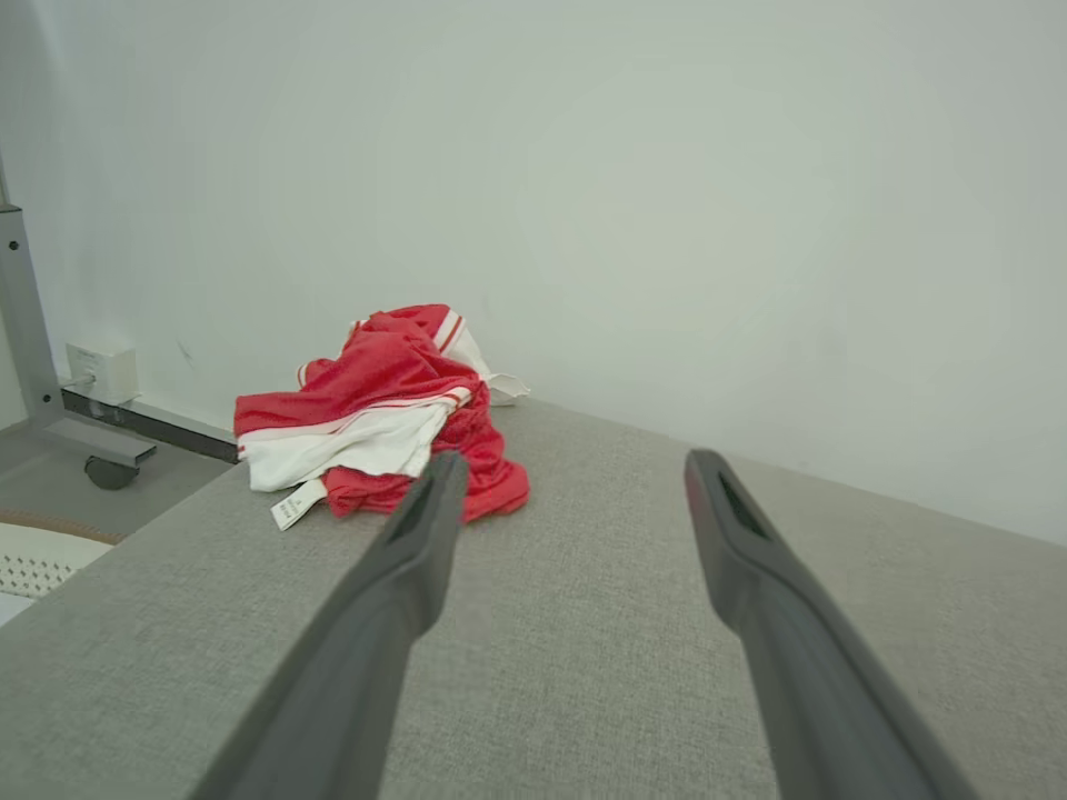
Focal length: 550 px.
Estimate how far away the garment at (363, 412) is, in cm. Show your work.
Actual size: about 16.1 cm
Endpoints: (236, 412), (488, 412)
Size in the image = 488 - 236 = 252 px
Depth = focal length * actual size / size in the image = 550 * 16.1 / 252 = 35.1 cm
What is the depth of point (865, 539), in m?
0.370
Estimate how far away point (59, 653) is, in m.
0.210
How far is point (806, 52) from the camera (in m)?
0.520
